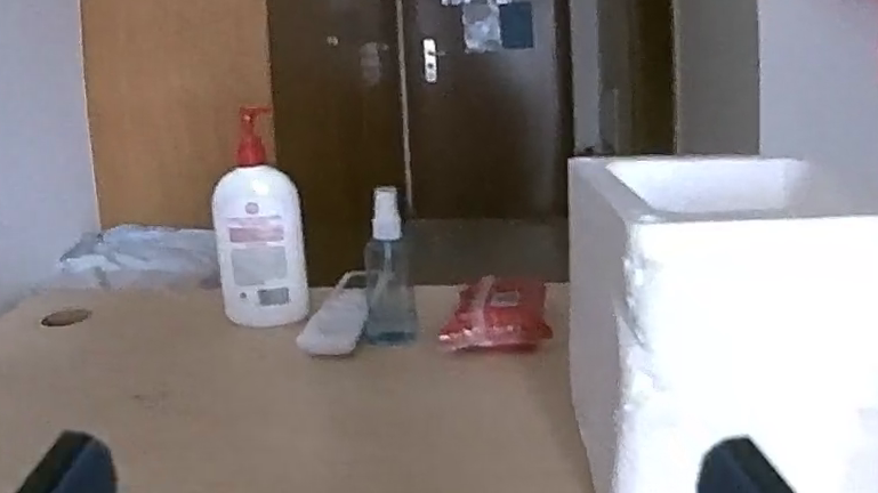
If the red soft packet at (498, 315) should be pushed away from the white remote, do the fingers go on its right or left side in the camera image?
Answer: left
Does nudging the white pump bottle at (262, 255) on its right side, as the camera sees it, move it farther or closer, relative to the red soft packet at (498, 315)?
Answer: farther
To slide the white pump bottle at (262, 255) to the horizontal centre of the photo, which way should it move, left or right?
Answer: right
